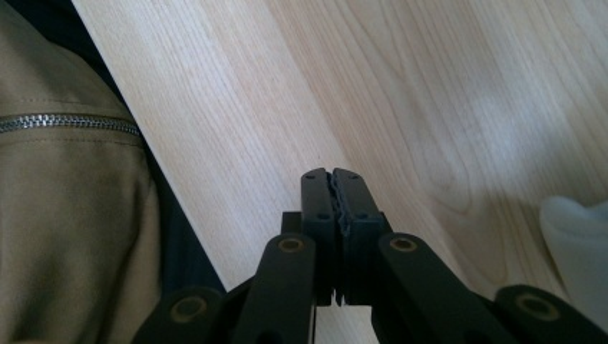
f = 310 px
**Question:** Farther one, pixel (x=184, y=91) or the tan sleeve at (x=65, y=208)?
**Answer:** tan sleeve at (x=65, y=208)

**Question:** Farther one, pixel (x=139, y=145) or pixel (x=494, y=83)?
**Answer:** pixel (x=139, y=145)

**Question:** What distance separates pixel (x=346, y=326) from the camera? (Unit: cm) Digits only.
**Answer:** 15.0

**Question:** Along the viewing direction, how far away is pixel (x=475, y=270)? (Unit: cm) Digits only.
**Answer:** 14.0

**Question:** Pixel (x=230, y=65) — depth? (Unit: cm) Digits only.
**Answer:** 14.6

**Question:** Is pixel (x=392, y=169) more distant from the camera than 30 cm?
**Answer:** No.

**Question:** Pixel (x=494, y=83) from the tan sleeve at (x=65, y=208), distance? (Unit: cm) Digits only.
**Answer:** 22.5

